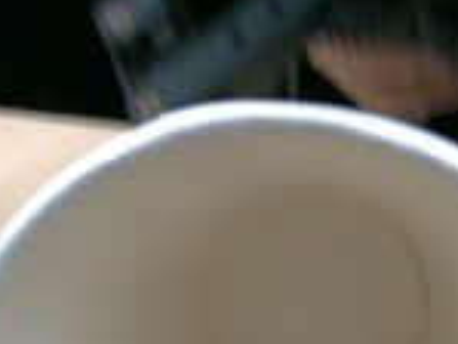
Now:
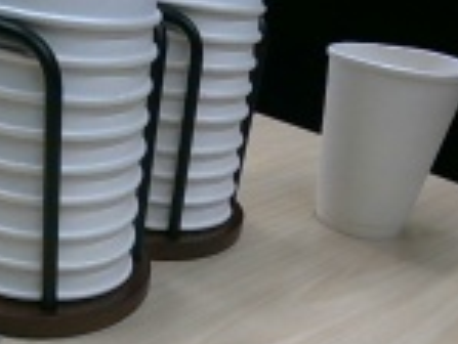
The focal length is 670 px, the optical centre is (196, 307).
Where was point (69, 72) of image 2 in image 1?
out of view
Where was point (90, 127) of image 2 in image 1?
out of view
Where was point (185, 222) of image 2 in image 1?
out of view
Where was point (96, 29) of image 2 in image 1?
out of view
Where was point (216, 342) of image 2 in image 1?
out of view
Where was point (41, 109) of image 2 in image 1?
out of view
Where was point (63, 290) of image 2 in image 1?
out of view
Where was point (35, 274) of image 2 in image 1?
out of view
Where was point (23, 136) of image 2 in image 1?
out of view
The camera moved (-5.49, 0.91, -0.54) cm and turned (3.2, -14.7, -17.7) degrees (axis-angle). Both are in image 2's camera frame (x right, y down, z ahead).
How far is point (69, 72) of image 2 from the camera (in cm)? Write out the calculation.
In image 1: out of view, so can't triangulate
Depth ~ 24.6 cm
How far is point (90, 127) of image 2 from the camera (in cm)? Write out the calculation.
In image 1: out of view, so can't triangulate
Depth ~ 26.1 cm
